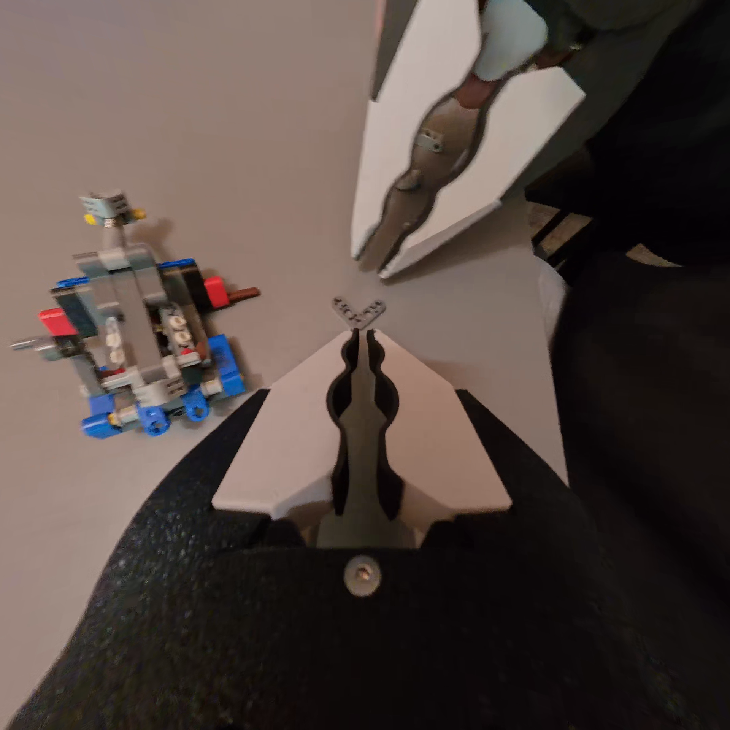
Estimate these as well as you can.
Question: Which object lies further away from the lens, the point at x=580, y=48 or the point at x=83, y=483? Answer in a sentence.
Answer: I think the point at x=83, y=483.

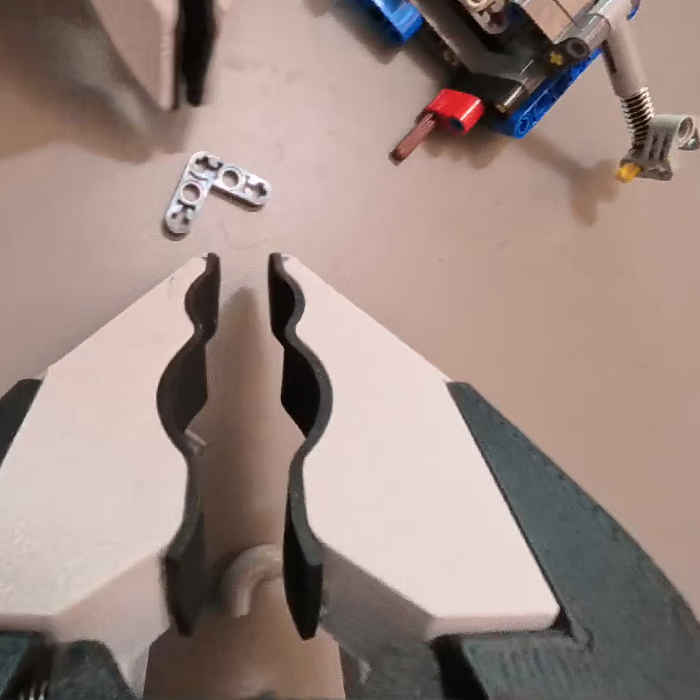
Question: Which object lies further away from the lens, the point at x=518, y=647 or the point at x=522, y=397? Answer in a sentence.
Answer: I think the point at x=522, y=397.

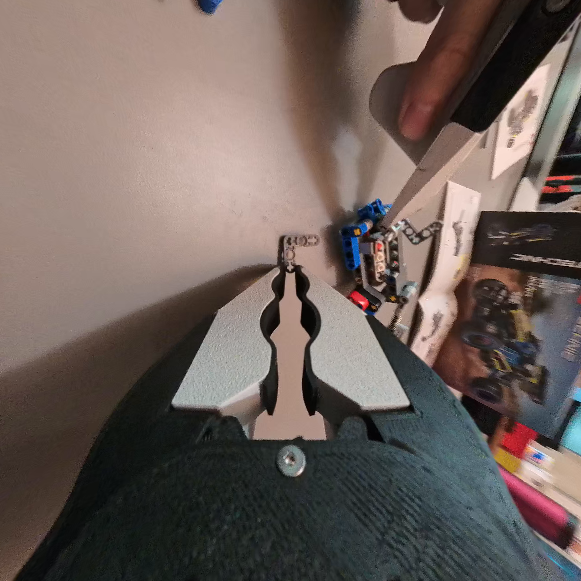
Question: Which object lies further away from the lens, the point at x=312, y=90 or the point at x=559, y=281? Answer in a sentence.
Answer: I think the point at x=559, y=281.

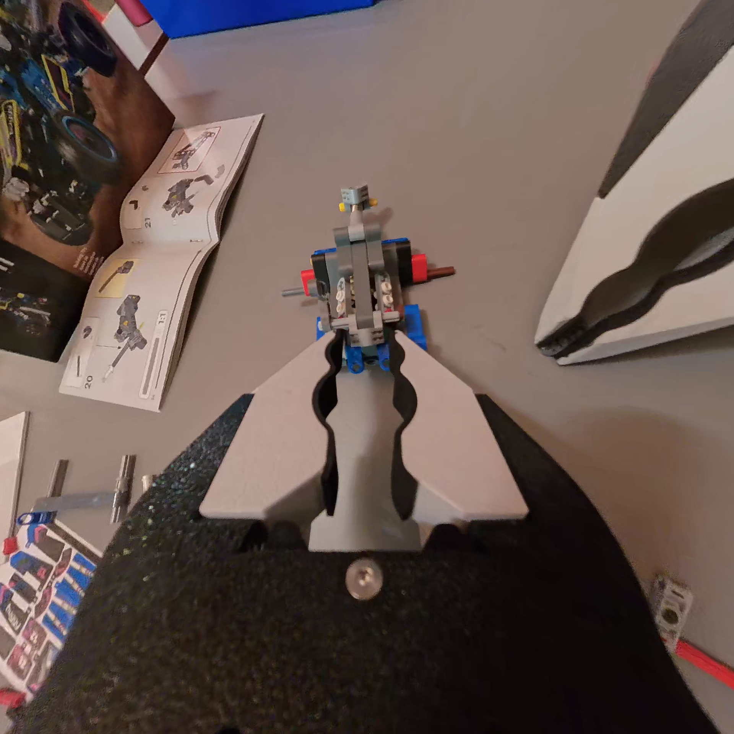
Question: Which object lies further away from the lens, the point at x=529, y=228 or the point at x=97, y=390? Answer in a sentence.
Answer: I think the point at x=97, y=390.

